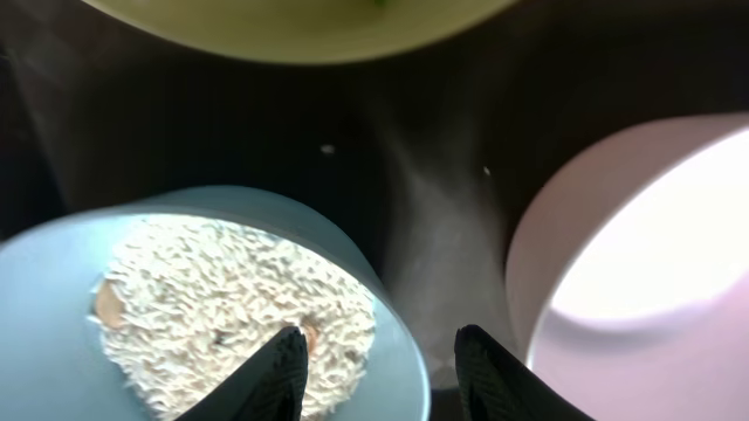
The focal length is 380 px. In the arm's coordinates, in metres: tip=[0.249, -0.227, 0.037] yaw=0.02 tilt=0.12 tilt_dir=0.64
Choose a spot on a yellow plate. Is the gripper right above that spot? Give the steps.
Yellow plate: pixel (279, 30)
Where the gripper would land: (363, 265)
Gap right in the picture ~ -0.022 m
Gap up in the picture ~ 0.073 m
Picture right, in the arm's axes = (cos(yaw), sin(yaw)) = (cos(0.02), sin(0.02)) = (1.000, 0.020)
Picture up, in the arm's axes = (-sin(yaw), cos(yaw)) = (-0.020, 1.000)
Move = gap right * picture right + gap up * picture up = -0.022 * (1.000, 0.020) + 0.073 * (-0.020, 1.000) = (-0.023, 0.073) m
Goal = tip + move = (0.249, -0.227) + (-0.023, 0.073) = (0.226, -0.154) m
Length of the move = sqrt((-0.023)**2 + 0.073**2) = 0.077 m
Lined up (within 0.02 m)? 0.077 >= 0.02, so no
